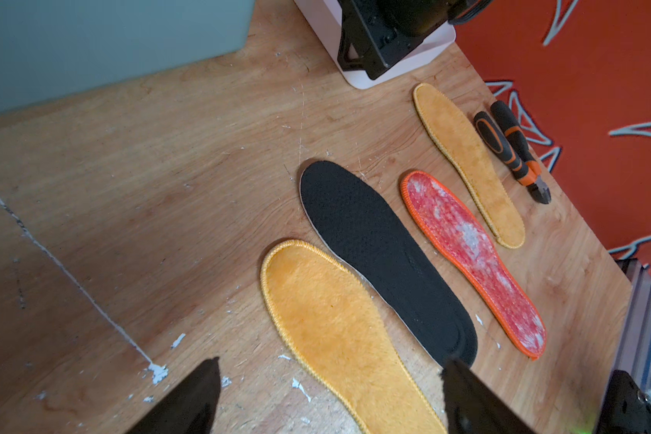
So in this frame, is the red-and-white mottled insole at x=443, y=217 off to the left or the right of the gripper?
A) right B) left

A

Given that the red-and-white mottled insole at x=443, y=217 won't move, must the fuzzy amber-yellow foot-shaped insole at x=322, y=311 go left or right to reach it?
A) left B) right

B

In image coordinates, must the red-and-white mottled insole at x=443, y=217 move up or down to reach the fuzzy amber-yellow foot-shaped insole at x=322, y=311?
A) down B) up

A

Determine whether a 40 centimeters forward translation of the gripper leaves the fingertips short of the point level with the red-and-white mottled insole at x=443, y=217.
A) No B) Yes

A

